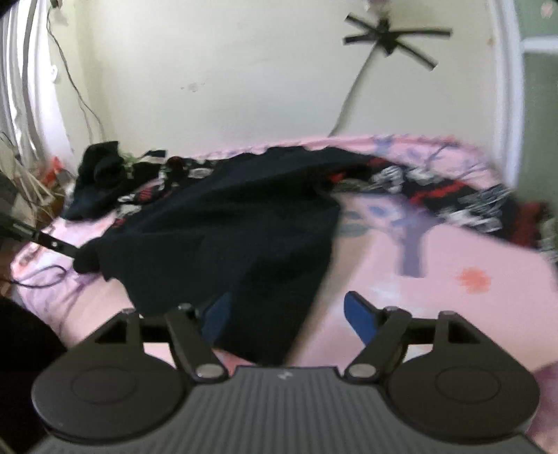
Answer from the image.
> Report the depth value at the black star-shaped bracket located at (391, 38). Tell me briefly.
Somewhere near 369 mm.
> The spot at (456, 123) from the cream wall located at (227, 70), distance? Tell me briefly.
Roughly 533 mm in a straight line.
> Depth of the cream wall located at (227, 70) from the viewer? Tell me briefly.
It's roughly 530 mm from the lens.
